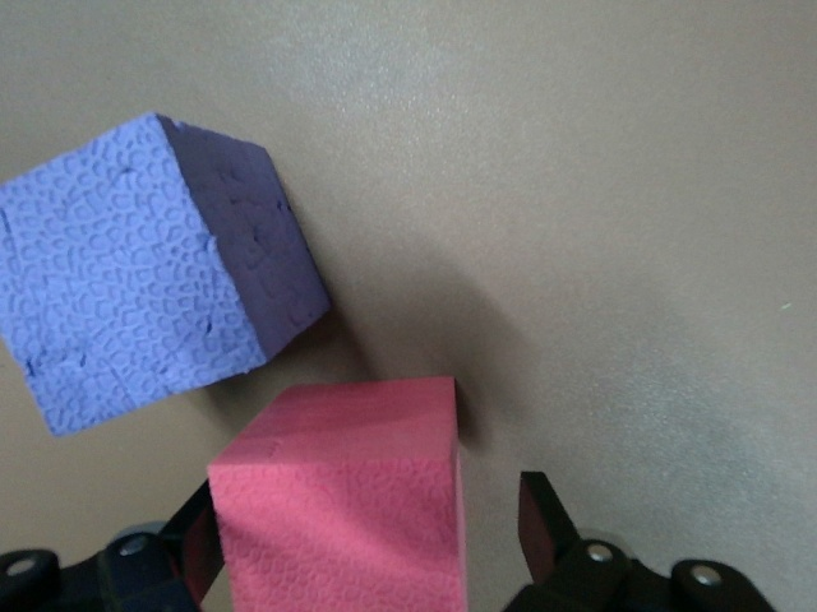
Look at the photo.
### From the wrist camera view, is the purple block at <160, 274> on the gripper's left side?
yep

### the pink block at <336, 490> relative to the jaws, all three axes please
left by 0.008 m / up by 0.024 m / back by 0.046 m

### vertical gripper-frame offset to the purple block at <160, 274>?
up by 0.075 m

